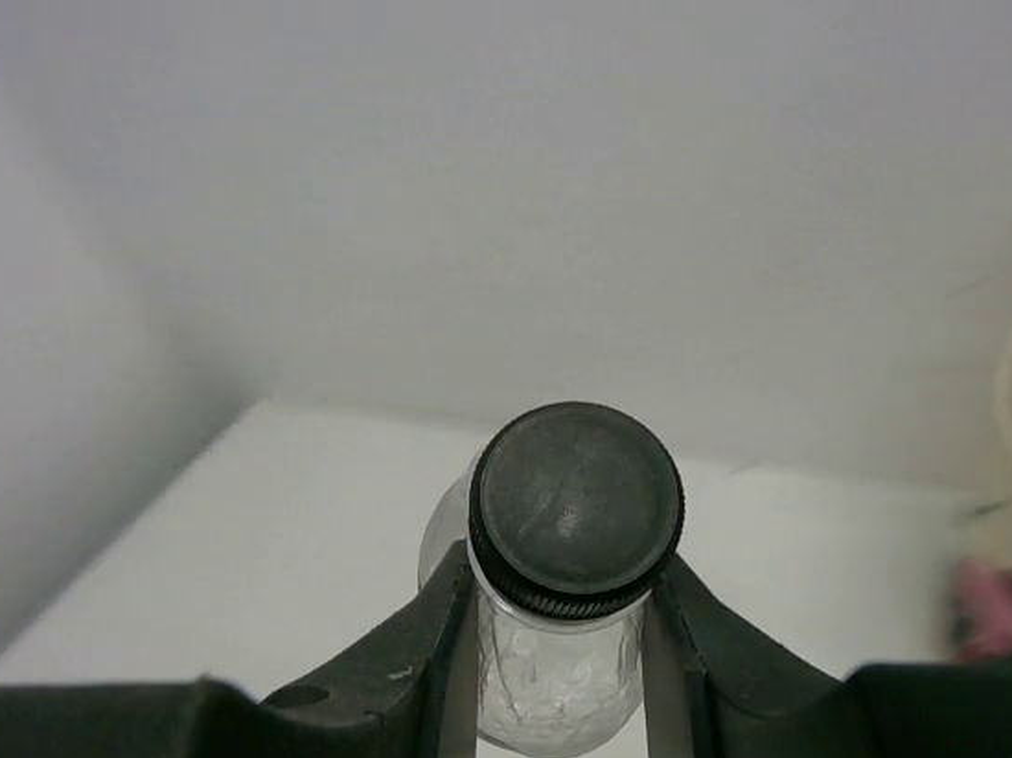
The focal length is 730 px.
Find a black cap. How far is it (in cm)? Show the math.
Position in the image: (576, 506)
Edge pixels: (576, 403), (576, 619)
Apparent size = 619 − 403 = 216 px
Actual size ≈ 3.0 cm
Distance from the camera = focal length × actual size / apparent size = 730 × 3.0 / 216 = 10.1 cm
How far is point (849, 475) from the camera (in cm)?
67.2
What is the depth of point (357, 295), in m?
0.783
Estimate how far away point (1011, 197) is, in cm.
47.5
